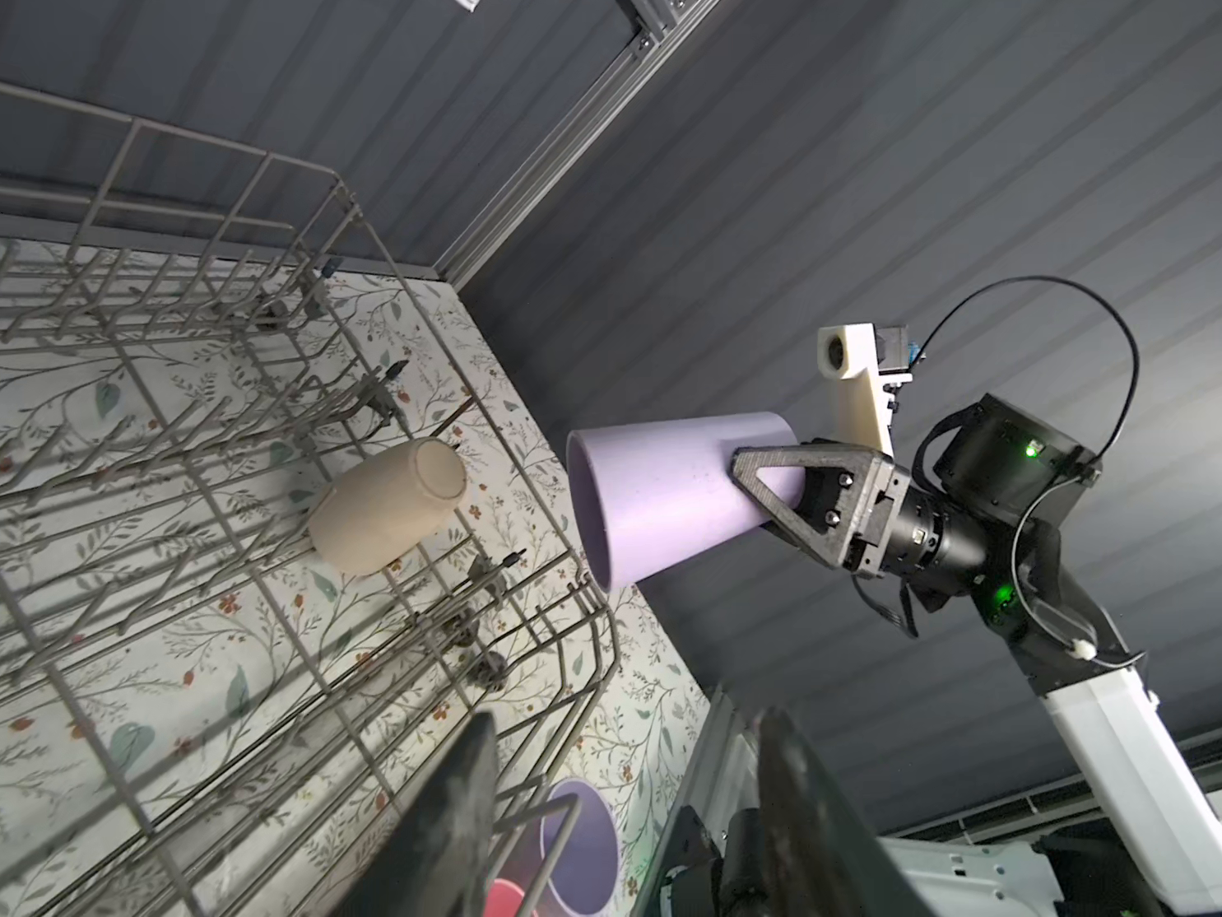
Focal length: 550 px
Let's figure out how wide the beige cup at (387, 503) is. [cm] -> ~7.0 centimetres
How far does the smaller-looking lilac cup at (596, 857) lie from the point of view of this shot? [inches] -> ~15.9 inches
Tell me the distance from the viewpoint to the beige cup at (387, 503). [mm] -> ~397 millimetres
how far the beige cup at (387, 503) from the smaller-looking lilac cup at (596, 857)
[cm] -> ~28.4 centimetres
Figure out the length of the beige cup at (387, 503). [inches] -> ~4.8 inches
